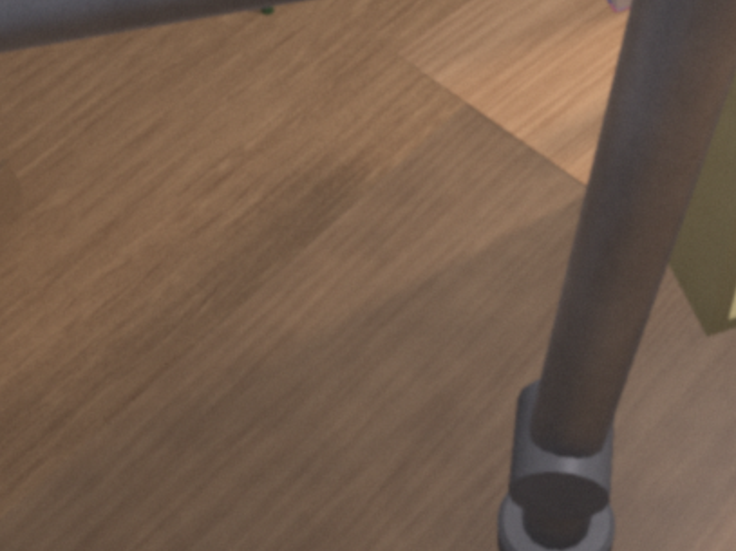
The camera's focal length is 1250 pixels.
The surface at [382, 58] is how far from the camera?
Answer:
246.0 cm or so.
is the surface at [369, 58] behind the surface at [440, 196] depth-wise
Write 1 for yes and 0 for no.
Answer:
1
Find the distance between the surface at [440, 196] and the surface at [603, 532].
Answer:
Looks like 33.8 cm.
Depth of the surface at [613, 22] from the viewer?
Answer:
That's 112.1 cm.
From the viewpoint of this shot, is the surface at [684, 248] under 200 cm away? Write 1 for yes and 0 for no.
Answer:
1
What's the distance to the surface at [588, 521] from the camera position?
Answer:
Approximately 76.5 cm.
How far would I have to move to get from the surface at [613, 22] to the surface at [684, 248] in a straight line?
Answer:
It comes to 29.5 cm.
